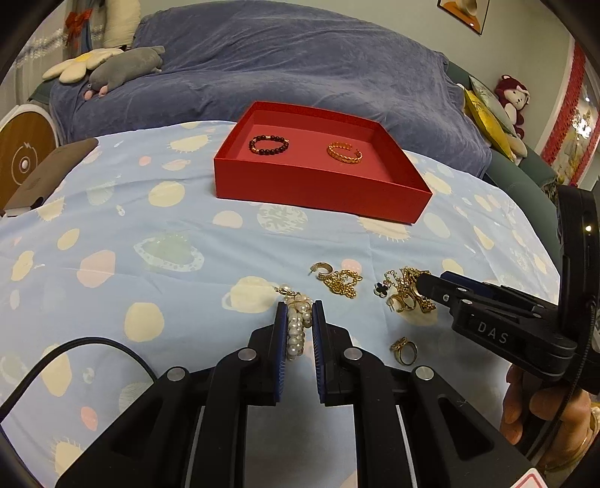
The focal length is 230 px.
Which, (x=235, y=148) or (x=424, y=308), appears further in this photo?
(x=235, y=148)

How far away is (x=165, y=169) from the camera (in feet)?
0.83

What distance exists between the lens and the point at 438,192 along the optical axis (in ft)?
1.14

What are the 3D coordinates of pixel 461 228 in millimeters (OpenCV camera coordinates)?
(243, -37, 293)

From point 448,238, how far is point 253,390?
30.2 cm

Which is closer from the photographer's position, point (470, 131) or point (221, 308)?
point (221, 308)

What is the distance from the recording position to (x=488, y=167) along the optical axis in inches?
35.15

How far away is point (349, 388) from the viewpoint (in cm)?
6.7

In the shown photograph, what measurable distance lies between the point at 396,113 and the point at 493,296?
89.8cm

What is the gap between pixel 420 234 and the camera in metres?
0.26

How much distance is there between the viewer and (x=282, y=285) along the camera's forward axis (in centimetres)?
18.2

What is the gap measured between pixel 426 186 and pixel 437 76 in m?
1.49

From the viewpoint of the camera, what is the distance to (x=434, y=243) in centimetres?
25.5

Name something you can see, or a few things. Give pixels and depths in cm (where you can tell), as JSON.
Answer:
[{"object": "tabletop", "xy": [150, 240], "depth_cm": 18.3}, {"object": "dark bead bracelet", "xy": [269, 145]}, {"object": "pearl bracelet", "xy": [298, 326]}, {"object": "red box", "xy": [322, 191], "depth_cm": 23.2}, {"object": "gold chain bangle", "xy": [345, 152]}]

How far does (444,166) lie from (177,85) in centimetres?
92.1

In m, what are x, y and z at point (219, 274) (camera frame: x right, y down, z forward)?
(-0.065, 0.017, 0.177)

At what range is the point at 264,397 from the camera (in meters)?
0.07

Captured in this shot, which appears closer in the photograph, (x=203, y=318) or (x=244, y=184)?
(x=203, y=318)
